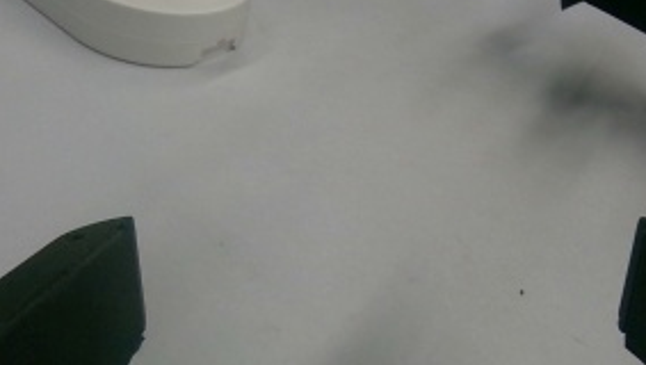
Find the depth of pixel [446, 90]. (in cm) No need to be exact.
32
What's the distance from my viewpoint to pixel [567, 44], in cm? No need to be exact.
43
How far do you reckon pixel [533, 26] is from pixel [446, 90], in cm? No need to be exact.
17
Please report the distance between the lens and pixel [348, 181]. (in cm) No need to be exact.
24
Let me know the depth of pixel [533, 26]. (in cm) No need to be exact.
43
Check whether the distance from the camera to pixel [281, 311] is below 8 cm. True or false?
false
